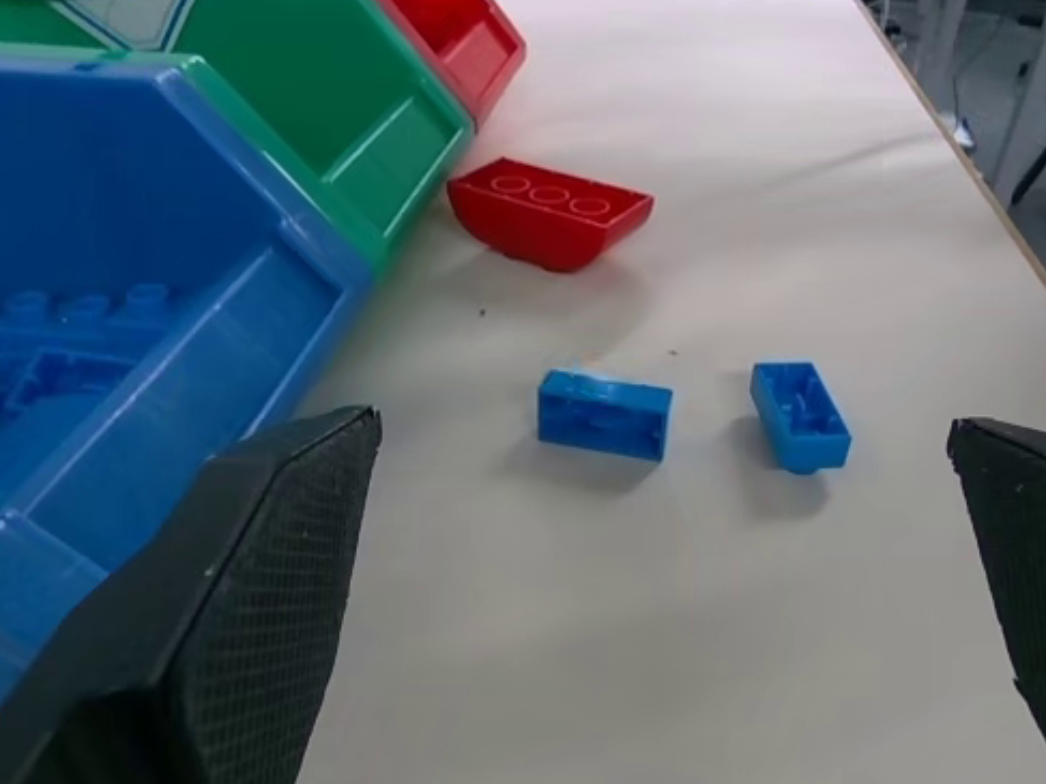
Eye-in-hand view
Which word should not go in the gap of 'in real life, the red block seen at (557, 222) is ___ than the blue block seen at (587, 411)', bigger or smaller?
smaller
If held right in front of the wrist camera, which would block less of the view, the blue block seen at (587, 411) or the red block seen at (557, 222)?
the blue block
